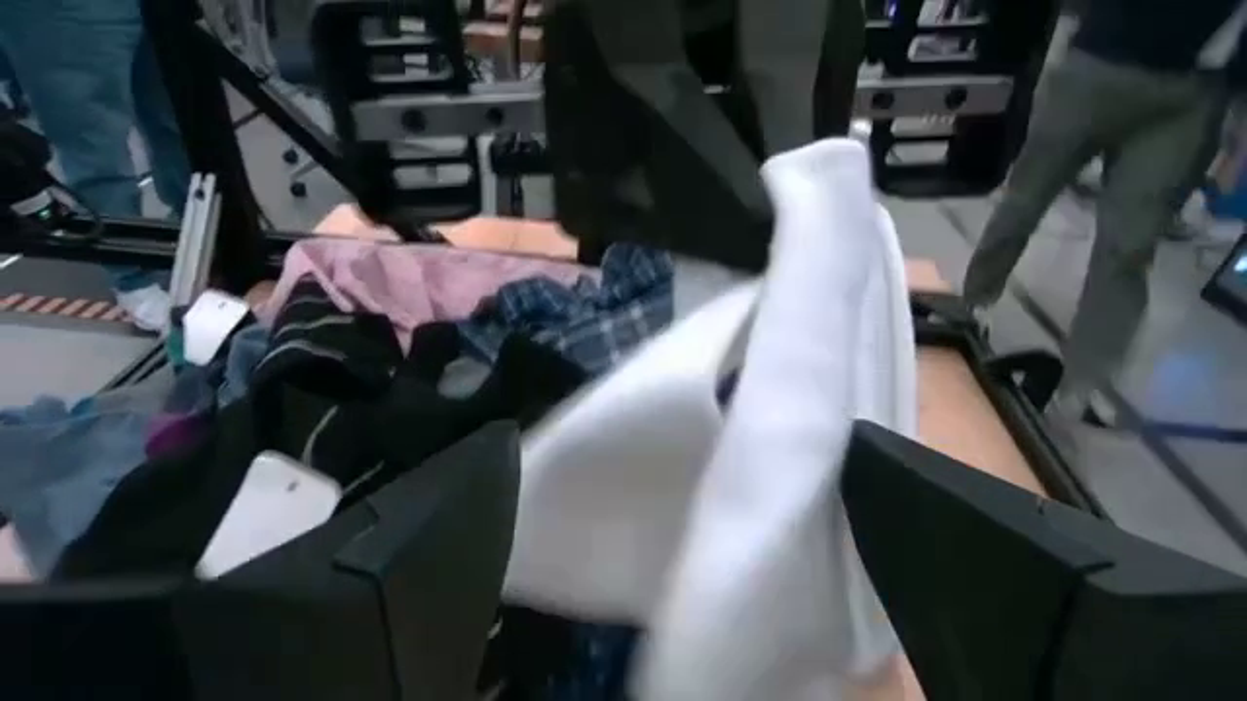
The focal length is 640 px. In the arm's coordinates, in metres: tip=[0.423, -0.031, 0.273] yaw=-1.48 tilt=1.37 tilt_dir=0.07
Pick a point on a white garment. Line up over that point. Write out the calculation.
White garment: at (782, 370)
Going straight down, the gripper lands at: (684, 457)
Error right in the image ≈ 0.013 m
Error up in the image ≈ -0.001 m
Image right, in the arm's axes = (cos(yaw), sin(yaw)) = (cos(-1.48), sin(-1.48)) = (0.091, -0.996)
Image up, in the arm's axes = (-sin(yaw), cos(yaw)) = (0.996, 0.091)
Move = error right · image right + error up · image up = 0.013 · (0.091, -0.996) + (-0.001) · (0.996, 0.091) = (0.000, -0.013) m
Target = tip + move = (0.423, -0.031) + (0.000, -0.013) = (0.423, -0.044) m
Distance to move = √(0.000² + (-0.013)²) = 0.013 m
Lined up to begin with (within 0.02 m)? 0.013 < 0.02, so yes
